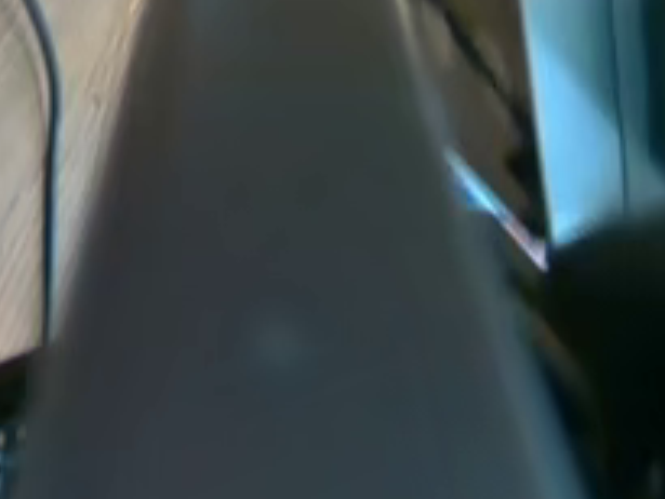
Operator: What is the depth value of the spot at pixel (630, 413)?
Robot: Somewhere near 14.3 centimetres.
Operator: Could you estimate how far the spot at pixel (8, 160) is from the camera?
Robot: 35.2 centimetres, roughly.
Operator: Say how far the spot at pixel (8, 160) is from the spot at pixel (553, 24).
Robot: I get 27.4 centimetres.
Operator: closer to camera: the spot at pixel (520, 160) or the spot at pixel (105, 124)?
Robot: The spot at pixel (520, 160) is closer to the camera.
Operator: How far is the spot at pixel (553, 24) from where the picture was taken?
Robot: I'd say 11.3 centimetres.
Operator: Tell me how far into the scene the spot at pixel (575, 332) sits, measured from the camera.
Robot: Roughly 15.0 centimetres from the viewpoint.
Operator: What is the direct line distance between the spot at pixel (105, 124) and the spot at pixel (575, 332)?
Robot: 36.5 centimetres
